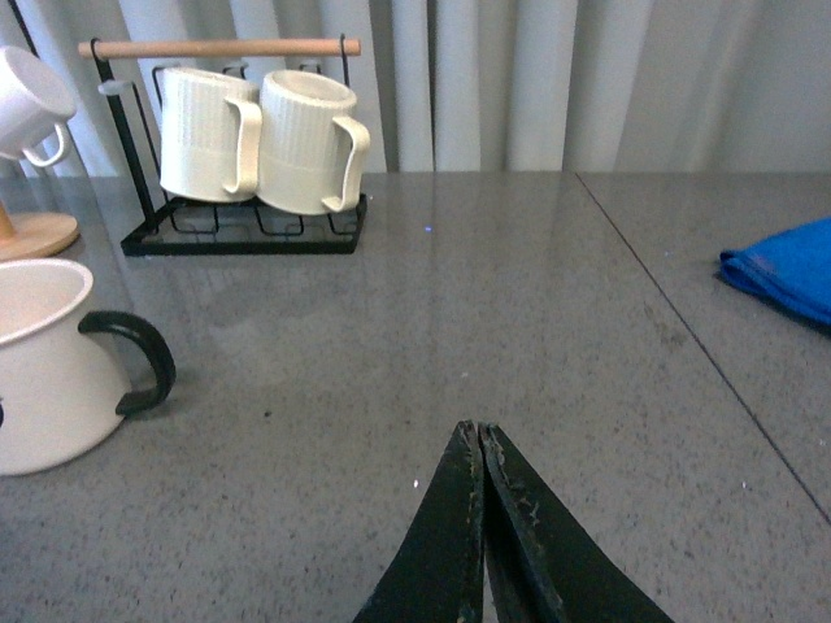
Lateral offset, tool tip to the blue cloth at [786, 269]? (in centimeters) right: 29.3 cm
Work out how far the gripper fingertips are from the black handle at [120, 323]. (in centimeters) ~23.1 cm
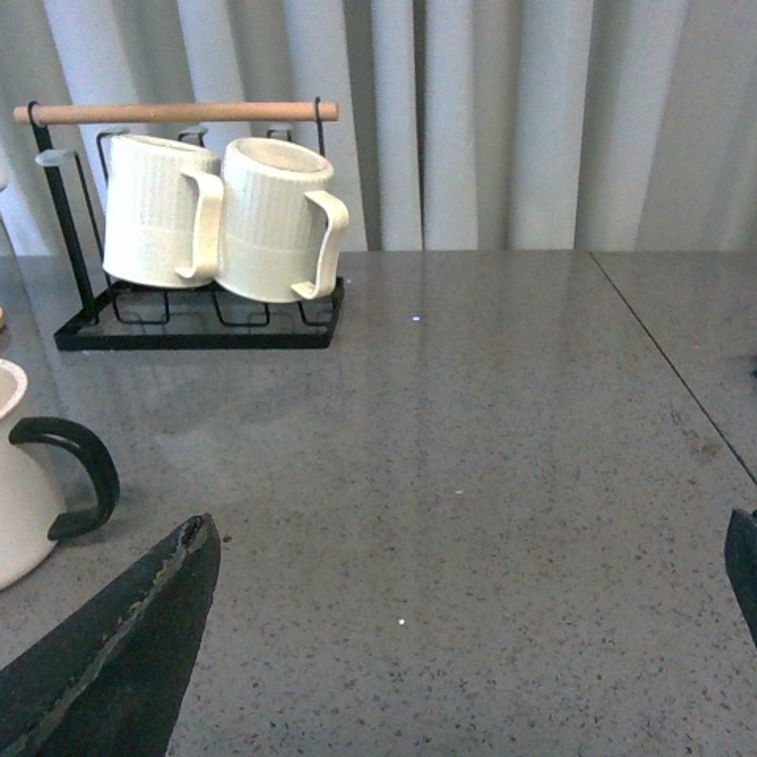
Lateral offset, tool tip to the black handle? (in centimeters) left: 16.3 cm
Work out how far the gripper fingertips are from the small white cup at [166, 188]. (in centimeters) ~41.0 cm
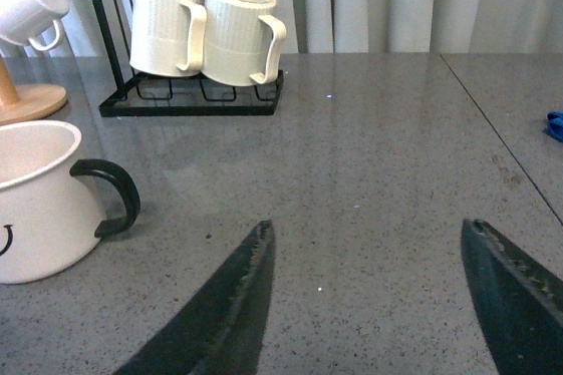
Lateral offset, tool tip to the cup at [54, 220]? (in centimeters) left: 19.0 cm
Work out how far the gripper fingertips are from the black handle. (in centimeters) ~23.9 cm
